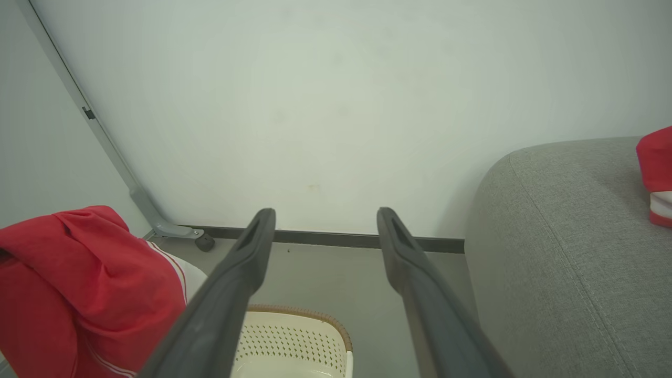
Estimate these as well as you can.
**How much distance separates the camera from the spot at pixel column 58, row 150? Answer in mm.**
647 mm.

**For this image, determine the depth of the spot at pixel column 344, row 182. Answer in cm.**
64.2 cm.

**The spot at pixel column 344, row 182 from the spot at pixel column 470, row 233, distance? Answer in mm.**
302 mm.

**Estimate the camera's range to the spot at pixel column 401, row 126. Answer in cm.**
52.4 cm.

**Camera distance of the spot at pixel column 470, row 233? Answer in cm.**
51.4 cm.

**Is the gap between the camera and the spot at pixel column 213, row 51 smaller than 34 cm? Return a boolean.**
False

